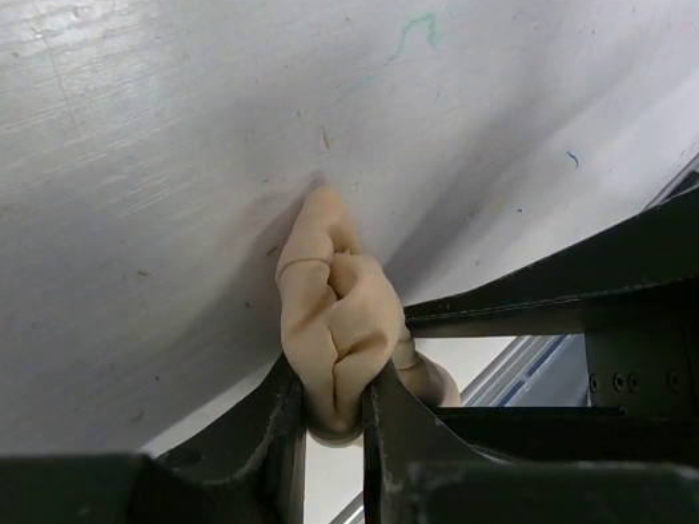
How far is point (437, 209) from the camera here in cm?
17.6

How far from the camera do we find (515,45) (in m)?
0.160

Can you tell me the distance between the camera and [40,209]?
85 millimetres

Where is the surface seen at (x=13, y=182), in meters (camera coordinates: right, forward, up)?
(-0.051, 0.080, 0.012)

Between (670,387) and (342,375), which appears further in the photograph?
(670,387)

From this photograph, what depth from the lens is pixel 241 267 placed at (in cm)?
12.4

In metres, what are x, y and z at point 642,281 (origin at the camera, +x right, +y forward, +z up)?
(0.065, 0.112, -0.004)

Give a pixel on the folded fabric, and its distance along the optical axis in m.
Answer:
(334, 303), 0.112 m

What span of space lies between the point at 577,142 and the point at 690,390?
0.477ft

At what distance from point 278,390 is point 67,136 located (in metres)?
0.060

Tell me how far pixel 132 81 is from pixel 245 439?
60 mm

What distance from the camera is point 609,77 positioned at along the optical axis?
0.228 meters

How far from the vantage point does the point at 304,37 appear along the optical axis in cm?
10.3

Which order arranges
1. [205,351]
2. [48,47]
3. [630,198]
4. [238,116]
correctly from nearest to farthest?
[48,47] → [238,116] → [205,351] → [630,198]

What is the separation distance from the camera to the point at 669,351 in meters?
0.132

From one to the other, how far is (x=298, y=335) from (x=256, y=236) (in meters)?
0.027

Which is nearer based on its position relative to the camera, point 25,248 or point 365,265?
point 25,248

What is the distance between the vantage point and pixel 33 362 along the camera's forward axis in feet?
0.320
